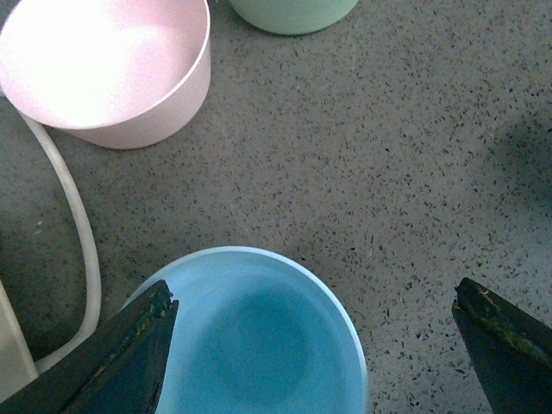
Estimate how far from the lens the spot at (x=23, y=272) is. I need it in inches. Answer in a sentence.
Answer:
From the lens, the spot at (x=23, y=272) is about 7.8 in away.
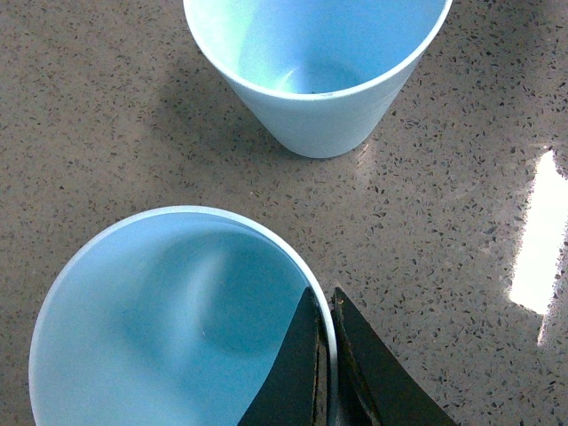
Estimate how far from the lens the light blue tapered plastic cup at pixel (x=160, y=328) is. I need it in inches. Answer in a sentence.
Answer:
From the lens, the light blue tapered plastic cup at pixel (x=160, y=328) is about 5.5 in away.
